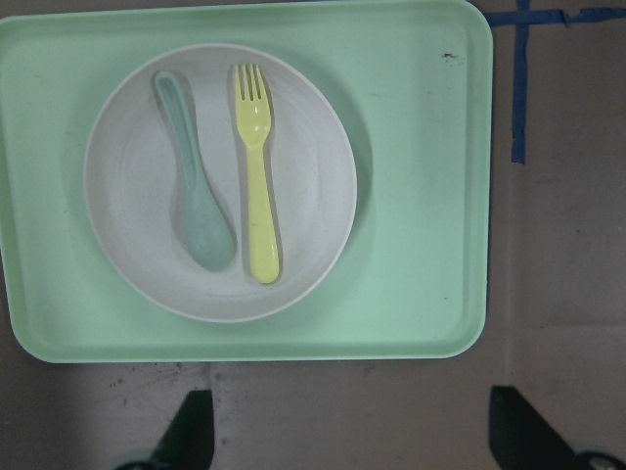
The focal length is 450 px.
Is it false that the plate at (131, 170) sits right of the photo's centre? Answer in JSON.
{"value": "yes"}
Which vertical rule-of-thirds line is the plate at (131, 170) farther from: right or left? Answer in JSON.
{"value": "right"}
